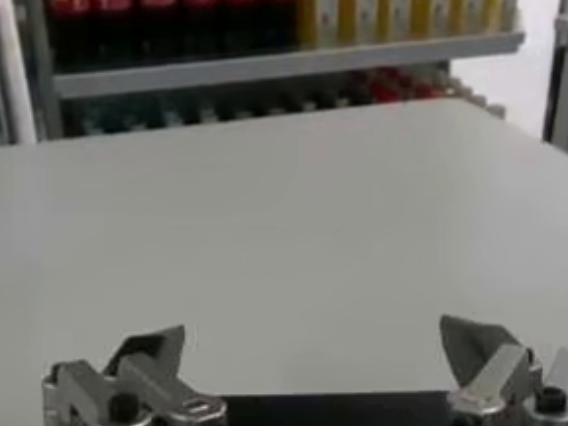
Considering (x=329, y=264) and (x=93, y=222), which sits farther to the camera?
(x=93, y=222)

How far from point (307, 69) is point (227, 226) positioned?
0.792 metres

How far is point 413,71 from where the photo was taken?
57.34 inches

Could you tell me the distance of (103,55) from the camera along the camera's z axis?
3.629ft

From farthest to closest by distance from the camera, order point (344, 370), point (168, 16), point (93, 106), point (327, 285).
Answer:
point (93, 106), point (168, 16), point (327, 285), point (344, 370)

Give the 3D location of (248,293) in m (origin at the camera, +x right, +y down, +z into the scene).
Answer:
(-0.019, 0.045, 0.362)

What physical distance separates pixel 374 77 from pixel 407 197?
998 mm

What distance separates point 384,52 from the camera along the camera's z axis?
119.8 cm

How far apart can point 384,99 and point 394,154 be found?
82.9 cm

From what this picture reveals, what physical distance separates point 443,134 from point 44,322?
0.384m

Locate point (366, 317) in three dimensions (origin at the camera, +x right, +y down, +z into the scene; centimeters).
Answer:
(4.3, 5.4, 33.7)

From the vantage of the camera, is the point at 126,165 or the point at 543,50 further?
the point at 543,50

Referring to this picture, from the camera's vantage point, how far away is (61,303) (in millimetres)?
357

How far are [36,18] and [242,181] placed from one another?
68.0cm

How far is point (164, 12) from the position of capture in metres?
1.096

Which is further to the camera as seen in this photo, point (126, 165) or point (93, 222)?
point (126, 165)

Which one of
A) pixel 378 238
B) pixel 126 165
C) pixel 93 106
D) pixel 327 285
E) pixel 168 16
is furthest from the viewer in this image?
pixel 93 106

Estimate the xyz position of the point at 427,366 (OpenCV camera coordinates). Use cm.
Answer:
(6.8, 7.2, 30.3)

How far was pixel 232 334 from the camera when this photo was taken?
1.081ft

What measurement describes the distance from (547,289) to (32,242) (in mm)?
316

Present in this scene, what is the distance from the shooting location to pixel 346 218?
0.437m

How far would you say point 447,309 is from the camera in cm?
34.1

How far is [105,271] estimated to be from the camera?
0.386 meters
